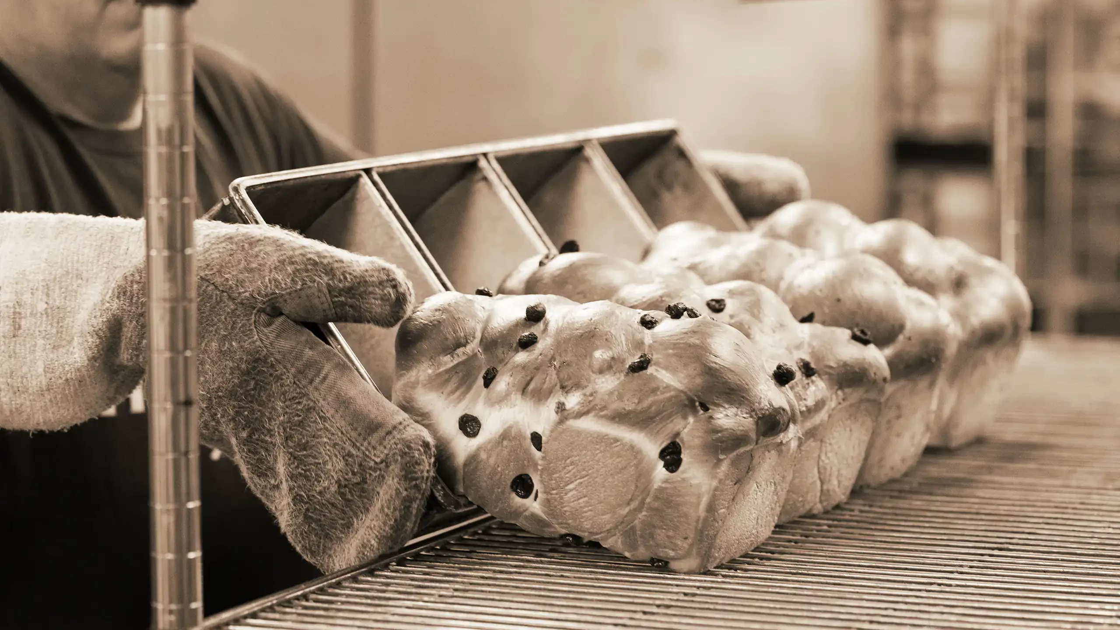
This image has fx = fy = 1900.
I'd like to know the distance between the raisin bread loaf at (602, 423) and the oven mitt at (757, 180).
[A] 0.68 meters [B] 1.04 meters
A
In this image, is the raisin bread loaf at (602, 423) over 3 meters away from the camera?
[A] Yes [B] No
B
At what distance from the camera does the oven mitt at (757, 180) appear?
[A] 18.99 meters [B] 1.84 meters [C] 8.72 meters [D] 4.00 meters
B
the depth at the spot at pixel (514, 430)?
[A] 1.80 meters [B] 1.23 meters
B
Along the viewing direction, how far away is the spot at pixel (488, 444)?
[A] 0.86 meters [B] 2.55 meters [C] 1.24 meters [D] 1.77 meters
C
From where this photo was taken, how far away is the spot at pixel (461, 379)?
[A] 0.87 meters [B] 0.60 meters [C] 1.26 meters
C
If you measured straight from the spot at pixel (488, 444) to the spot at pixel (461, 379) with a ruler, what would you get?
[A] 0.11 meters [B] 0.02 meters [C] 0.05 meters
C
